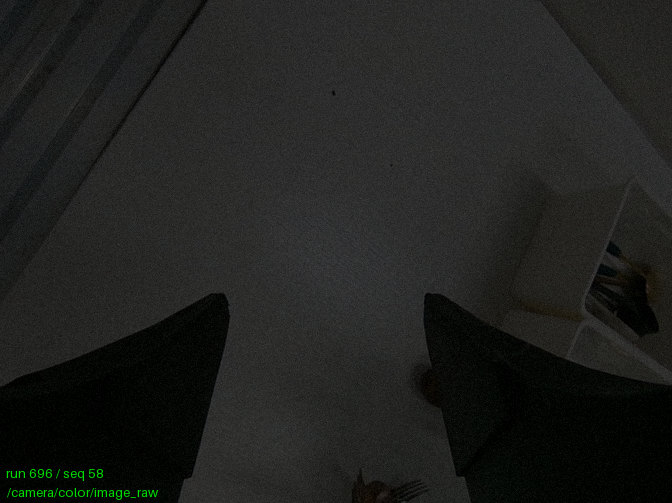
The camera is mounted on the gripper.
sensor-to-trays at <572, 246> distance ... 39.2 cm
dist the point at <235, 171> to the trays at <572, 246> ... 31.9 cm
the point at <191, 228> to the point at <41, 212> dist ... 9.8 cm
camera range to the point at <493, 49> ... 41.1 cm
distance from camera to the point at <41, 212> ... 27.7 cm
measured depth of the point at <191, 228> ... 30.8 cm
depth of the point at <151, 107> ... 29.0 cm
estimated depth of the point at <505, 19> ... 41.4 cm
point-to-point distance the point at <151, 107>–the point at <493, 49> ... 33.0 cm
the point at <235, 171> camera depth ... 31.8 cm
